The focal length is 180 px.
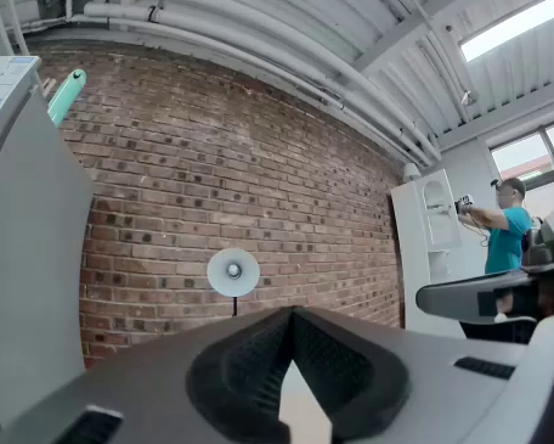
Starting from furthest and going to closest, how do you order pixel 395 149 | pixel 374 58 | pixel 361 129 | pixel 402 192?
pixel 395 149
pixel 361 129
pixel 402 192
pixel 374 58

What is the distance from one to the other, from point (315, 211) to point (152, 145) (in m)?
0.968

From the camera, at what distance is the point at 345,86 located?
4.056 feet

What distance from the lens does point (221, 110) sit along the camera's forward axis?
0.963m

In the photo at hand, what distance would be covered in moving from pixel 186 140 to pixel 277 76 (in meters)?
0.896

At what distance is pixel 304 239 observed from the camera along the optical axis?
1052 mm

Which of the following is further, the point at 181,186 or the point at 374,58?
the point at 374,58

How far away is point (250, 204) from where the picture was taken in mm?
934

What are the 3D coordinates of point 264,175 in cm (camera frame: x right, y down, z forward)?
(-7.3, -26.0, 101.1)

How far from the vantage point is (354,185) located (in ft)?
4.699

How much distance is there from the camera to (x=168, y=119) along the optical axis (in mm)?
795

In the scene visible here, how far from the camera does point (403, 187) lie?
1523 mm

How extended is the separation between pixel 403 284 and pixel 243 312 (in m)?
1.469

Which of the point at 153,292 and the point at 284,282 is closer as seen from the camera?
the point at 153,292

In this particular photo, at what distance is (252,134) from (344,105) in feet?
3.178

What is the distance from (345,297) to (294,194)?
75.7 cm

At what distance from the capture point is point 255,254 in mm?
887

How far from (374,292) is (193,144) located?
1583 mm

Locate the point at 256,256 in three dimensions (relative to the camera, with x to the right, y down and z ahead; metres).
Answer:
(-0.099, 0.167, 0.890)

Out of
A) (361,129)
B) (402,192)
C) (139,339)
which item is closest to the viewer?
(139,339)

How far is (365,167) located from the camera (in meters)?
1.601

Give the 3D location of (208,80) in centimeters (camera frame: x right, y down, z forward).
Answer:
(-44.3, -88.4, 95.6)
